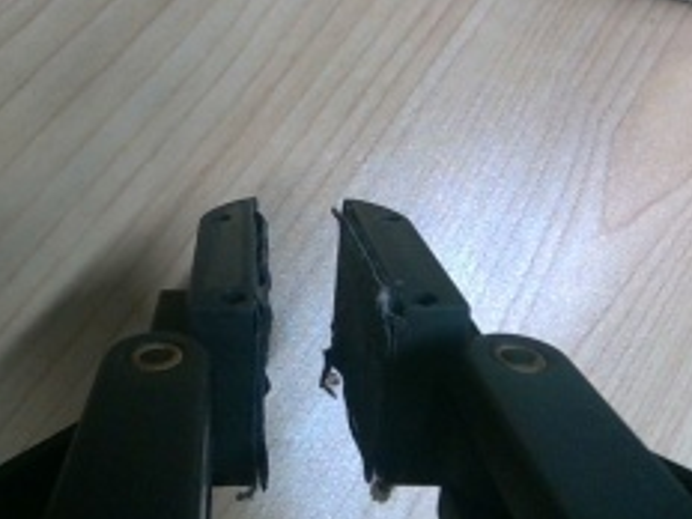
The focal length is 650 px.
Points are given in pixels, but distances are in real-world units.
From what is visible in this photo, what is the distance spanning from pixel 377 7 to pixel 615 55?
0.201ft

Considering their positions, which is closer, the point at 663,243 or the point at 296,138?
the point at 296,138

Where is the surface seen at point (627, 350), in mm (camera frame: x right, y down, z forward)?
(60, 20, 153)

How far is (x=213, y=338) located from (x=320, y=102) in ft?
0.256

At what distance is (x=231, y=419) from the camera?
8.0cm

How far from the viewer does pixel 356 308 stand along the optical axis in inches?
3.63

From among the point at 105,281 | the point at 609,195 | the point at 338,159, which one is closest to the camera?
the point at 105,281

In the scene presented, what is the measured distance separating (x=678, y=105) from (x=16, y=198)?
156 mm

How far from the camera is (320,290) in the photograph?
133 millimetres

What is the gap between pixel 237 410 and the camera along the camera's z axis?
0.080 meters

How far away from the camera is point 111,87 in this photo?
0.126 m

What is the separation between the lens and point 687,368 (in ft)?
0.516

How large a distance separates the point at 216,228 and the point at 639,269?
0.349ft

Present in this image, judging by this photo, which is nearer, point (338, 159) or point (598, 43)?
point (338, 159)

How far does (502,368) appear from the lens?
7.3cm

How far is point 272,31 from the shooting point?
0.140 meters

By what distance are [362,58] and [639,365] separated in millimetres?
91

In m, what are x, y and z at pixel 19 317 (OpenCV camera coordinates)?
(-0.061, 0.011, 0.113)

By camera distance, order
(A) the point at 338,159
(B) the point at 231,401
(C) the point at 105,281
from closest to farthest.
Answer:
(B) the point at 231,401 < (C) the point at 105,281 < (A) the point at 338,159

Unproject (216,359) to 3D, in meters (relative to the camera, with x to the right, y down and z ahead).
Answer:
(-0.016, 0.012, 0.078)

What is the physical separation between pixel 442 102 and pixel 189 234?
65 millimetres

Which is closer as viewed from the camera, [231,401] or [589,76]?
[231,401]

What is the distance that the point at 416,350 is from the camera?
79 mm
